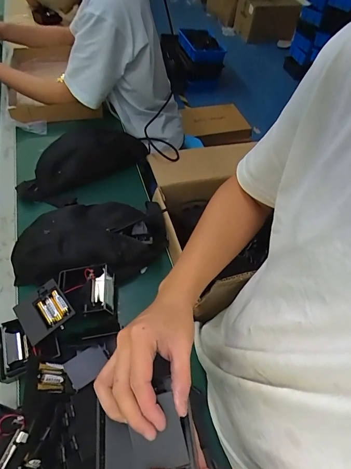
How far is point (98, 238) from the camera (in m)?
0.595
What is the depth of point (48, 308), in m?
0.524
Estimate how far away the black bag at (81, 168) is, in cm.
76.7
